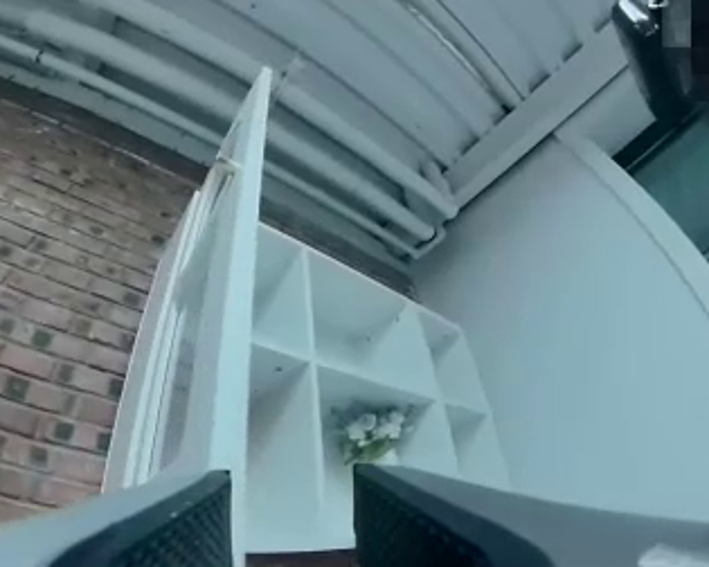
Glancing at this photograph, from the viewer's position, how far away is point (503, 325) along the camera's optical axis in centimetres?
141.9

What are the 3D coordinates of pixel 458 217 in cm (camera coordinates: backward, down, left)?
(-185.9, -36.0, -56.5)

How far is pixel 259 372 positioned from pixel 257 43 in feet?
4.436

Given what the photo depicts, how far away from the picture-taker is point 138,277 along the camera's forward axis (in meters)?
0.764

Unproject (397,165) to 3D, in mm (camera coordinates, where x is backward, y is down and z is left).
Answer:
(-1349, -470, -178)

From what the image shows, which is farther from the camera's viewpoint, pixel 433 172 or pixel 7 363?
pixel 433 172

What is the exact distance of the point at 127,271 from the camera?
0.752 metres

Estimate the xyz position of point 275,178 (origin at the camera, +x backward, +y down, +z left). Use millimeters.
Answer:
(-1326, -430, 308)

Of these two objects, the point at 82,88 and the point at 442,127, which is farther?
the point at 442,127

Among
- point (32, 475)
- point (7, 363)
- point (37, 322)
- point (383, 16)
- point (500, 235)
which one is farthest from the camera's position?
point (500, 235)

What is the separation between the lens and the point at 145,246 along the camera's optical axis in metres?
0.832

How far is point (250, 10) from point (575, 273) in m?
1.628

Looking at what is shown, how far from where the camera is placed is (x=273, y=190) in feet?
4.567

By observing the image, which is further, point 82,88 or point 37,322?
point 82,88

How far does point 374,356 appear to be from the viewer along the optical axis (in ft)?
3.448

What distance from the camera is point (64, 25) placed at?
70.5 centimetres

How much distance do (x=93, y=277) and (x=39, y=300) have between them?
0.480 feet

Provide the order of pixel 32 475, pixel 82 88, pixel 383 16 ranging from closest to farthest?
pixel 32 475
pixel 82 88
pixel 383 16

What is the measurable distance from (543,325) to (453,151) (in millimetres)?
1004

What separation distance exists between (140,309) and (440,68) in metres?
1.577

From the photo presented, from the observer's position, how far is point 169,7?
103.5 centimetres

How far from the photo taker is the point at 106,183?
853mm

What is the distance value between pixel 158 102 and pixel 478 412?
148.6 cm
